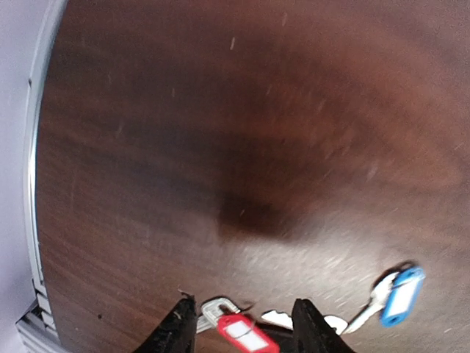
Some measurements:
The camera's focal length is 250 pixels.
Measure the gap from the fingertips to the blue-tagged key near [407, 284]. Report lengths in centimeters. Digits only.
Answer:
9.9
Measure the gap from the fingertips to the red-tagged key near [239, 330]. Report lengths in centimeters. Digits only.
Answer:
5.3
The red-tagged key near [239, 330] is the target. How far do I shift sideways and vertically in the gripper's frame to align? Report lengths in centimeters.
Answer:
left 0.3 and down 5.0
